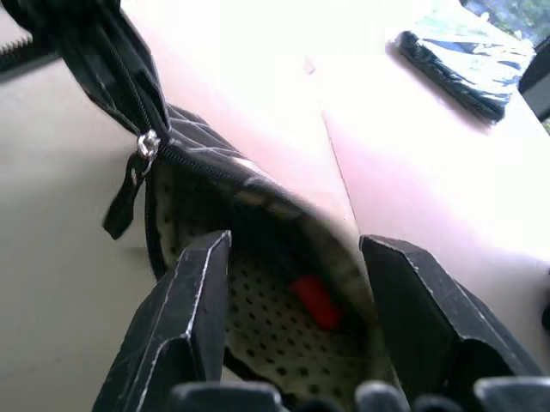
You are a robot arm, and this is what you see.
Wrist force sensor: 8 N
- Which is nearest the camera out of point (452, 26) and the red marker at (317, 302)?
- The red marker at (317, 302), by the look of it.
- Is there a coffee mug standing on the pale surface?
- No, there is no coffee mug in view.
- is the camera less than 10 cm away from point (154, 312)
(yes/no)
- Yes.
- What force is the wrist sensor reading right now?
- The wrist force sensor reads 8 N.
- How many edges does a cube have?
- Twelve edges
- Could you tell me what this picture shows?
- A dark zippered pouch with a dotted lining and a red item inside is held open on a pale surface in front of two black gripper fingers, with a plastic-wrapped dark item farther back.
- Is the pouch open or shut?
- It's open.
